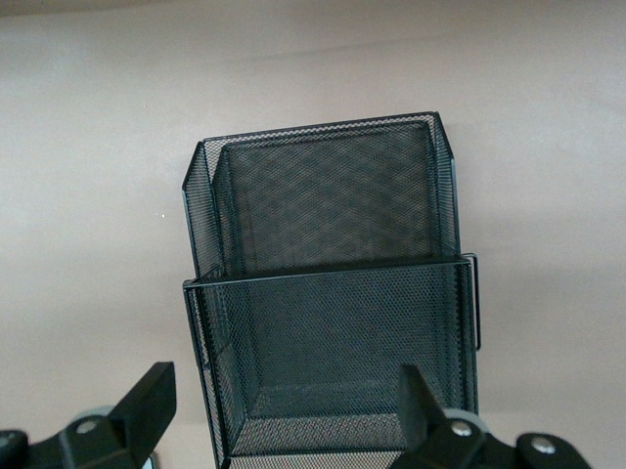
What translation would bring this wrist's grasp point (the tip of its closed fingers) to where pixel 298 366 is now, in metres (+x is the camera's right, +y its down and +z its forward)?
(-0.011, 0.110, 0.327)

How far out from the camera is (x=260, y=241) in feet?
1.564

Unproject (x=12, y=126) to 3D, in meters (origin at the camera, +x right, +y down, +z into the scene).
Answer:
(-0.393, -0.142, 0.485)

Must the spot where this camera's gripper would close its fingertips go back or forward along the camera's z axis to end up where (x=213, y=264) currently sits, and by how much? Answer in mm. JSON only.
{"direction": "forward", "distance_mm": 232}

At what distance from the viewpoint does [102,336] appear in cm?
52.1

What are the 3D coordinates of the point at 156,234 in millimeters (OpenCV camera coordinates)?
(-207, -3, 490)

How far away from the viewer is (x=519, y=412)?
18.87 inches

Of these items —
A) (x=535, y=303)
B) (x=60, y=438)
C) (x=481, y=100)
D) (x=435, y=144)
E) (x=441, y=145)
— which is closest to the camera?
(x=60, y=438)

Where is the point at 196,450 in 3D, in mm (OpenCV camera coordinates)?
(-170, 306, 534)

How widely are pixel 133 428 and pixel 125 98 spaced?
0.457 meters

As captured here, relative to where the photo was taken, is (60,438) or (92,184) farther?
(92,184)

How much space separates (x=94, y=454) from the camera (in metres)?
0.095

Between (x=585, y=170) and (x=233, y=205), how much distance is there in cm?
41.4

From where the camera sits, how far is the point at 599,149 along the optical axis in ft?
1.392

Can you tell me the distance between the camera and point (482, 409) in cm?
48.3

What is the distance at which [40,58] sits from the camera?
46.8 cm

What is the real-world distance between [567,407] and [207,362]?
0.446 metres

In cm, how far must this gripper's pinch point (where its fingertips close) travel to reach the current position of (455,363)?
25.9

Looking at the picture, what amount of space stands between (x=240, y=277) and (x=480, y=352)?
32.3 centimetres

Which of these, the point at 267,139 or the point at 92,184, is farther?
the point at 92,184

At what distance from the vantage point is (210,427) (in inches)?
14.13

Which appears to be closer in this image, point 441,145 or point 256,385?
point 441,145

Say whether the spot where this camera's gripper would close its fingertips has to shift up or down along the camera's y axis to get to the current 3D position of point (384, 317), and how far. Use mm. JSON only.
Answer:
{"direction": "down", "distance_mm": 41}

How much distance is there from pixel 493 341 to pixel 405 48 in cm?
36.8

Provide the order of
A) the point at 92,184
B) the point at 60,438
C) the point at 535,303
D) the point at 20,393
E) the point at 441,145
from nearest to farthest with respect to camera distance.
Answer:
the point at 60,438, the point at 441,145, the point at 535,303, the point at 92,184, the point at 20,393

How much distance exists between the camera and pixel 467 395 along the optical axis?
0.346 meters

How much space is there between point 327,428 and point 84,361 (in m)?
0.363
